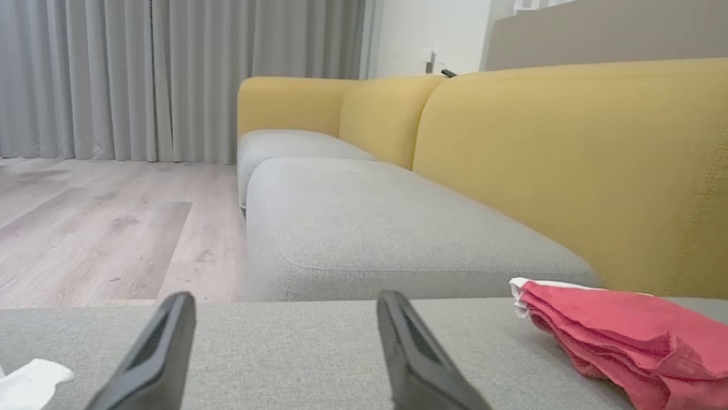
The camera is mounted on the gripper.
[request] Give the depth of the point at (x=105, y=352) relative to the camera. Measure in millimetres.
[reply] 315 millimetres, roughly.
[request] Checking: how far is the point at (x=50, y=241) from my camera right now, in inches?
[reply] 59.9 inches, roughly.
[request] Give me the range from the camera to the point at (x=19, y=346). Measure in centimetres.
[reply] The camera is 31.2 centimetres from the point at (x=19, y=346).
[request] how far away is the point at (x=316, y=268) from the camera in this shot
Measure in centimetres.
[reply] It's about 68.1 centimetres away.
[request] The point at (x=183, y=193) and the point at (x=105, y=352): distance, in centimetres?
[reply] Roughly 230.4 centimetres.
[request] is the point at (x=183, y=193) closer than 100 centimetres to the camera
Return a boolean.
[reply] false
